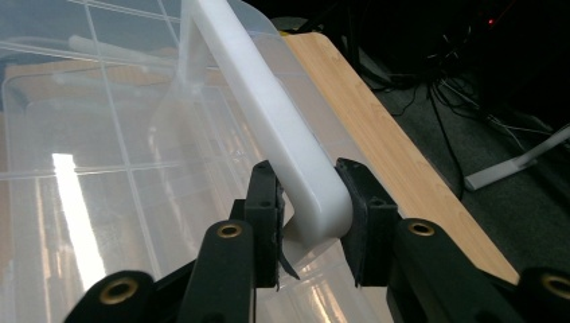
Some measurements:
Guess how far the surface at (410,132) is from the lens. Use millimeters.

Depth: 1426 mm.

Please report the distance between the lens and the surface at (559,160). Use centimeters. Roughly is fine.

153 cm from the camera.

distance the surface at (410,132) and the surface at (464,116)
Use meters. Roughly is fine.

Around 0.41 m.

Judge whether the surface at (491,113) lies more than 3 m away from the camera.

nope

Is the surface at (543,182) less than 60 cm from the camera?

nope

